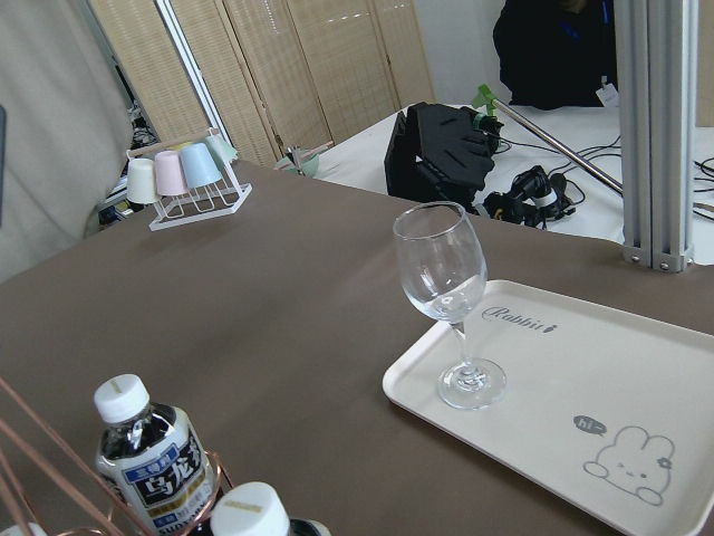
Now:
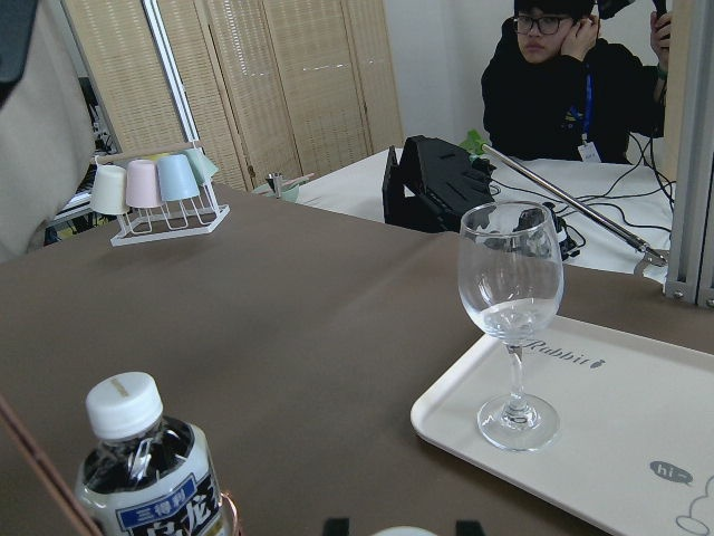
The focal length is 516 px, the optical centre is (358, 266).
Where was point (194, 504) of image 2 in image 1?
[178, 464]
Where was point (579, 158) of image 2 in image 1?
[598, 102]
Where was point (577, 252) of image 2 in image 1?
[573, 210]
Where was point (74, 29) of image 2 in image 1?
[98, 21]
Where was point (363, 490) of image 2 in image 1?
[341, 444]
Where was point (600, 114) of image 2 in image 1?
hidden
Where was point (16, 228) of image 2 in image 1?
[71, 214]
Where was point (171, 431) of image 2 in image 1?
[156, 414]
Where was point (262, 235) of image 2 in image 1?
[279, 213]
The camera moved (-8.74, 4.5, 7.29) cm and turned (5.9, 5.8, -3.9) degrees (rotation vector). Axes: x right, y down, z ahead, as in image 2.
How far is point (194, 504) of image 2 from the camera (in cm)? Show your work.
Same point in image 1: (178, 464)
Lens distortion: small
Without the rotation = (178, 464) rotated by (-5.9, -5.8, 3.9) degrees = (90, 522)
Shift in x = 90 - 194 = -104 px
Pixels from centre = 90 - 358 = -268 px
Depth = (focal length * move right - pixels from centre * move ahead) / shift = (516 * (-8.74) - (-268) * 7.29) / (-104) = (-4509.84 - (-1953.72)) / (-104) = -2556.12 / (-104) = 24.6 cm
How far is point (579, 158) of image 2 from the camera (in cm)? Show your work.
Same point in image 1: (598, 102)
Lens distortion: small
Without the rotation = (598, 102) rotated by (-5.9, -5.8, 3.9) degrees = (540, 178)
Shift in x = 540 - 579 = -39 px
Pixels from centre = 540 - 358 = 182 px
Depth = (focal length * move right - pixels from centre * move ahead) / shift = (516 * (-8.74) - 182 * 7.29) / (-39) = (-4509.84 - 1326.78) / (-39) = -5836.62 / (-39) = 149.7 cm
